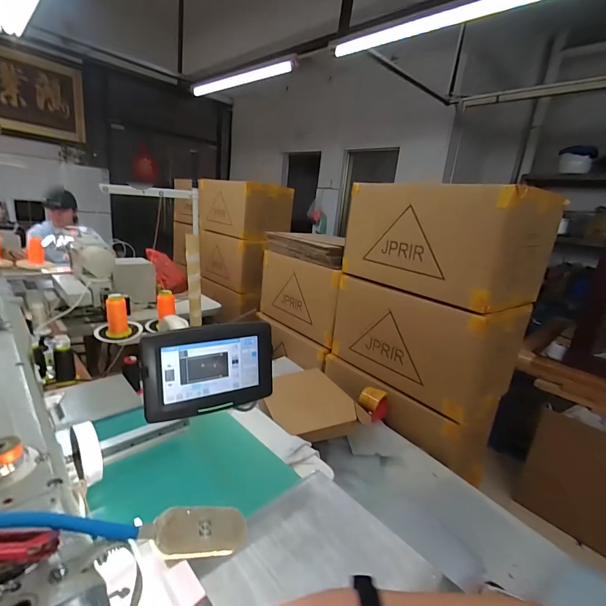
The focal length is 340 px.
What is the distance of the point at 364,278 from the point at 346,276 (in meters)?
0.099

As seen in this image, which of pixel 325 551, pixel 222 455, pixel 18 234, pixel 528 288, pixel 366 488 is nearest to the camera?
pixel 325 551

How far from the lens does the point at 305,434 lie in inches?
41.56

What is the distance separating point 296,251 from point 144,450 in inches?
45.65

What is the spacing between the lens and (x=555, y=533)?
1.455 m

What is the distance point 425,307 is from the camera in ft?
3.627

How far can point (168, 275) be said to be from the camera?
7.028 feet

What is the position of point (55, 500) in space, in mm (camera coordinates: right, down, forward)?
(-191, 152, 259)

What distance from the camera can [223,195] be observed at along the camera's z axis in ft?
7.333

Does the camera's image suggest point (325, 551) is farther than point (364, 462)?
No

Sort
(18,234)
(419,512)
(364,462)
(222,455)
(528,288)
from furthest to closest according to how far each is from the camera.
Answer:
1. (18,234)
2. (528,288)
3. (364,462)
4. (419,512)
5. (222,455)

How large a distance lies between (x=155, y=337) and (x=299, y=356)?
1206 millimetres

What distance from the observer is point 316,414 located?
105.9 cm

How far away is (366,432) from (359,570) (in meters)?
0.573

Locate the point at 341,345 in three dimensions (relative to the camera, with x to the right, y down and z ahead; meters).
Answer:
(0.167, 0.184, 1.447)

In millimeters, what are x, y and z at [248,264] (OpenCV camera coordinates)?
(-352, -253, 2188)

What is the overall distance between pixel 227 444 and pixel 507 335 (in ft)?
3.494

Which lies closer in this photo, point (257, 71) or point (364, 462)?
point (364, 462)

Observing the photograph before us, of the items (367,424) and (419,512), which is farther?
(367,424)

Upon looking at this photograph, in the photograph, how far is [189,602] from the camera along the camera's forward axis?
411mm

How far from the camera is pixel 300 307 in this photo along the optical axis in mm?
1640

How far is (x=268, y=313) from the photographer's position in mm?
1867

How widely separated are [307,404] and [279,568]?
60.9 cm
